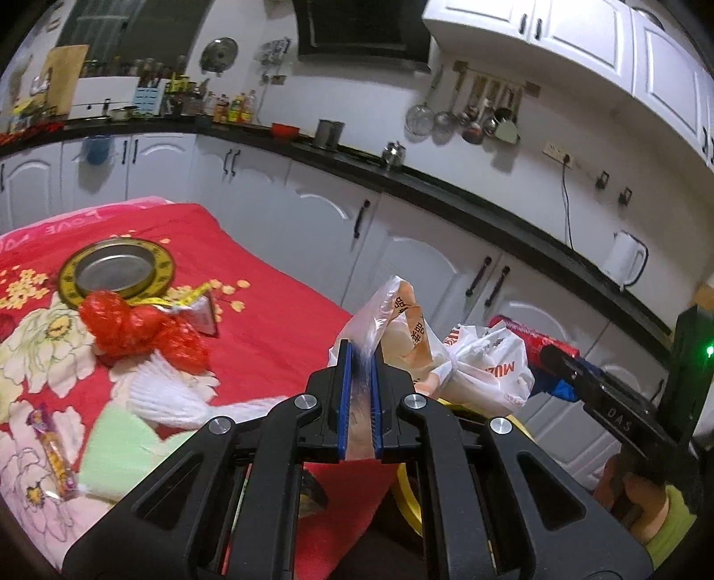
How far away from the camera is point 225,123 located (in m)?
1.407

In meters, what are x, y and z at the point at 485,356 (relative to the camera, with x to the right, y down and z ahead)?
(0.086, 0.049, 0.167)

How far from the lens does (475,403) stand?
0.158m

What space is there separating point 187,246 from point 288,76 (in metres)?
1.740

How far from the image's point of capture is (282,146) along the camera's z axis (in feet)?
3.062

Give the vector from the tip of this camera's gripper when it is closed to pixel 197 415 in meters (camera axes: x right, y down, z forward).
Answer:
(-0.125, 0.069, 0.041)

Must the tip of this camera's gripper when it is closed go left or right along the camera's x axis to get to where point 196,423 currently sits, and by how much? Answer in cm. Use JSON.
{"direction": "left", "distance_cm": 12.5}

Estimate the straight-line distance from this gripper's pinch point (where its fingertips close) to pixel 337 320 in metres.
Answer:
0.256

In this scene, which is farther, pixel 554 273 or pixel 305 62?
pixel 305 62

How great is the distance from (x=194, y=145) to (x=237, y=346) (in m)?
1.507

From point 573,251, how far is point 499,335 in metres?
1.148

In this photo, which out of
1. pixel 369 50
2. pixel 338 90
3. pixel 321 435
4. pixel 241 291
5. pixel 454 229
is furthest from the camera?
pixel 338 90

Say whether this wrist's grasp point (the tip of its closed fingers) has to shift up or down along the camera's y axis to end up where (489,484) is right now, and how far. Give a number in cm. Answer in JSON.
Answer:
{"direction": "down", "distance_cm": 2.0}

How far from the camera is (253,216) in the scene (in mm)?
1111

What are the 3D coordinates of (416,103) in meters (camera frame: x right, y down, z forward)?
(0.292, -0.899, 1.132)

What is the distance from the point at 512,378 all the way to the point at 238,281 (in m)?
0.357

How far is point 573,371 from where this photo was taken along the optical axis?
5.90 inches

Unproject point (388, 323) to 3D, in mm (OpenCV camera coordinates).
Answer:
(14, 17, 121)

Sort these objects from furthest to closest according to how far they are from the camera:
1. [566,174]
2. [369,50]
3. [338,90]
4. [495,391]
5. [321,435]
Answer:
1. [338,90]
2. [369,50]
3. [566,174]
4. [495,391]
5. [321,435]

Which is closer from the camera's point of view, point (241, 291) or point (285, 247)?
point (241, 291)

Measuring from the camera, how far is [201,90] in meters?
1.387

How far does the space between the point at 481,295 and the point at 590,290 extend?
0.319 metres

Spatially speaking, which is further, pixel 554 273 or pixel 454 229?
pixel 454 229

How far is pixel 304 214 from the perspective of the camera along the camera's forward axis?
0.960 meters

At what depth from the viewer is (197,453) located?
5.3cm

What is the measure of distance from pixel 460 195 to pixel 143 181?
1.634 m

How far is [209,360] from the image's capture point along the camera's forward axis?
248mm
